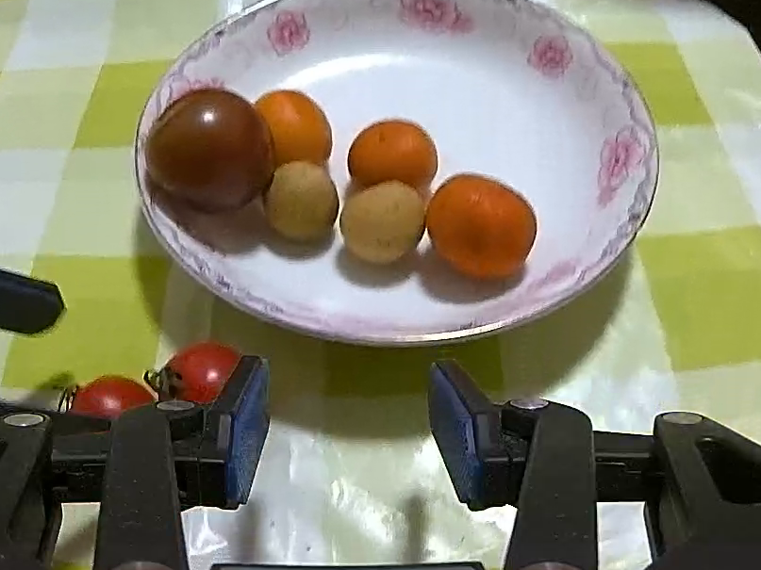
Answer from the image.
To make space for a caption beside the orange at 480,223, away from the red cherry tomato at 197,372, should the image be padded on the right or left edge?
right
Which of the orange at 480,223 or the red cherry tomato at 197,372 does not have the other one to its left, from the camera's view?
the red cherry tomato
If the photo is trimmed a little at a time from the bottom, which of the red cherry tomato at 197,372 or the orange at 480,223 gets cut off first?
the red cherry tomato
Sweeping upward from the bottom border of the picture, would the orange at 480,223 be reached after the red cherry tomato at 197,372?
yes
To hold on to the white plate at 517,96 for as long as possible while panning, which way should the camera go, left or right?
right
